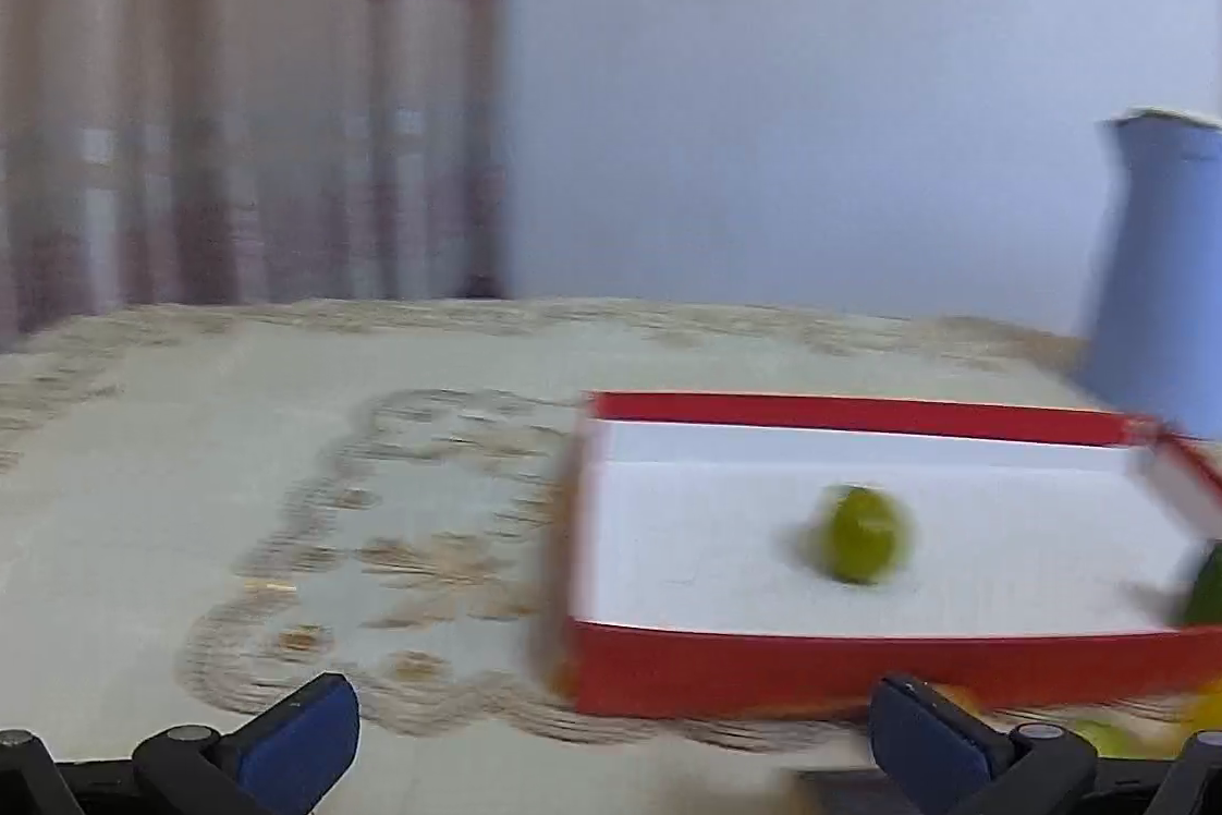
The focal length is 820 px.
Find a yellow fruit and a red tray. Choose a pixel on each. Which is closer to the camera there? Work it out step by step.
Yellow fruit: pixel (862, 540), depth: about 29.3 cm
Red tray: pixel (1061, 535), depth: about 34.3 cm
Depths: 29.3 < 34.3
Answer: yellow fruit
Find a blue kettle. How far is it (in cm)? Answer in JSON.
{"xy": [1182, 349], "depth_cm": 47.4}
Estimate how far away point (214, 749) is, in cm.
9.1
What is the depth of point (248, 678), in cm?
24.3
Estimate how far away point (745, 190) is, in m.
1.212
